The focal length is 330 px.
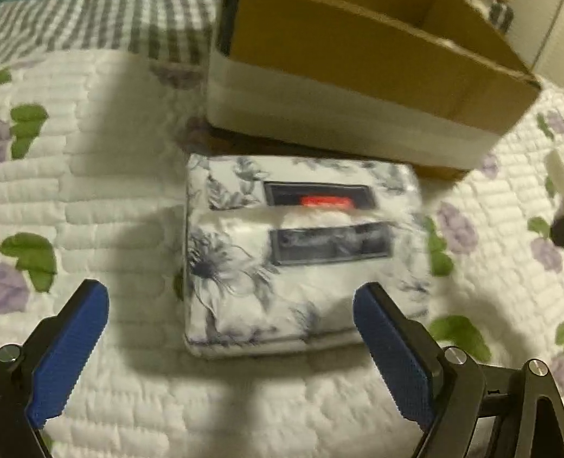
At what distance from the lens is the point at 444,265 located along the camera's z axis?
0.671 feet

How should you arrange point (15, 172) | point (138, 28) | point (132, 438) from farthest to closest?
point (138, 28) → point (15, 172) → point (132, 438)

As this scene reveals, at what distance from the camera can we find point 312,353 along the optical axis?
15.3 cm

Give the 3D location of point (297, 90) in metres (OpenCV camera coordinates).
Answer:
(0.009, -0.067, 0.155)

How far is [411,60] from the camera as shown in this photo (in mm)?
139

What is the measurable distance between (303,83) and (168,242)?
0.104 m

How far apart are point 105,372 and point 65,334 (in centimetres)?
5.9

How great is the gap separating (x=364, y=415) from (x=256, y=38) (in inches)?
7.05

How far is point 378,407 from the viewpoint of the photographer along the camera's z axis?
5.63 inches

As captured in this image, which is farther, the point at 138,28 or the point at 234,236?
the point at 138,28

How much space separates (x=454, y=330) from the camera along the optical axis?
178 mm

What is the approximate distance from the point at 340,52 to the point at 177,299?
138 millimetres

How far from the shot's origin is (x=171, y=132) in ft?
0.636

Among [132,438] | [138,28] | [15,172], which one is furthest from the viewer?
[138,28]

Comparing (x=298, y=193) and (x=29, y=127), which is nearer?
(x=298, y=193)

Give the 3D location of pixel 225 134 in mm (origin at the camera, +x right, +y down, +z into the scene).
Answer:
(-32, -54, 186)

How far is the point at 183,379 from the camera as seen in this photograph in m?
0.129

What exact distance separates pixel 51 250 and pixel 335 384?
0.159 meters

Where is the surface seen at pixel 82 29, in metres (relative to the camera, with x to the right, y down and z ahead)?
(-0.191, -0.196, 0.243)

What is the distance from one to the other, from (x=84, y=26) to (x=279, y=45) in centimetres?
25.4

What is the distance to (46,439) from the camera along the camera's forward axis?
9.4 cm

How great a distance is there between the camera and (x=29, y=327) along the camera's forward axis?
120 millimetres
